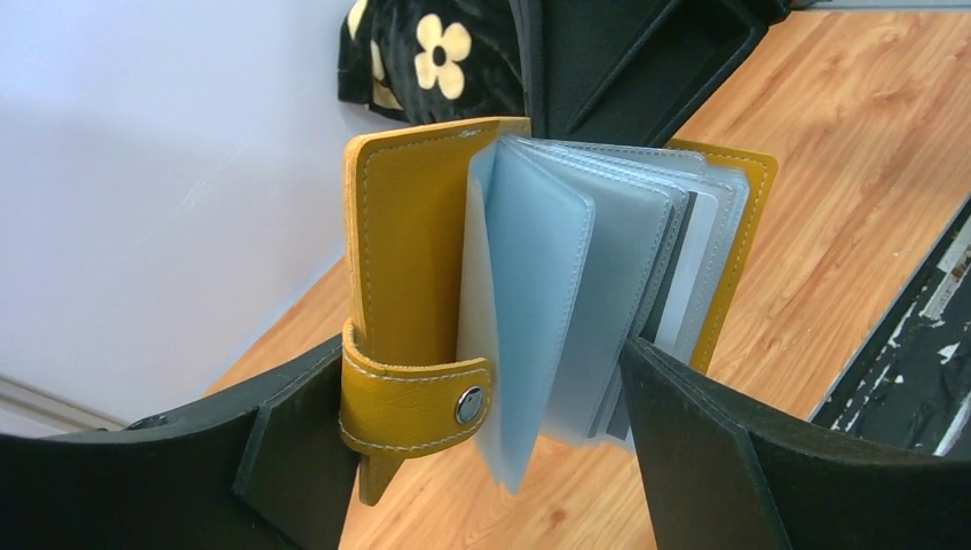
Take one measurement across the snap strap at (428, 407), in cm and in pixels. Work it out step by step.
Actual size ≈ 3.2 cm
Edge pixels: (341, 383), (481, 422)
Apparent size = √((481 − 341)² + (422 − 383)²) = 145 px
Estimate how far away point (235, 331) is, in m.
0.813
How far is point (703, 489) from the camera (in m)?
0.087
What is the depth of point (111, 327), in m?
0.701
